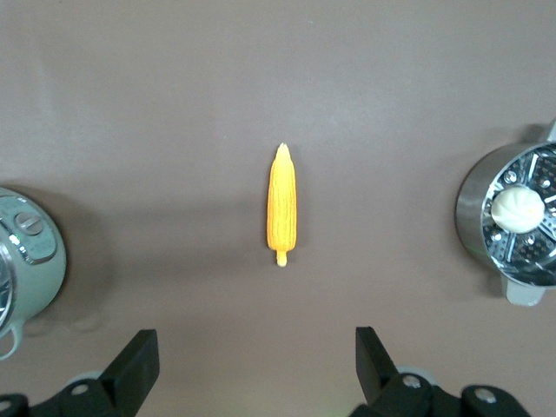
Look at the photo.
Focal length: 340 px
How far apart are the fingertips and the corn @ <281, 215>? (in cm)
39.9 centimetres
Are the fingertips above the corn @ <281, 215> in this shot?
no
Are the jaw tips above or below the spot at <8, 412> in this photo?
above
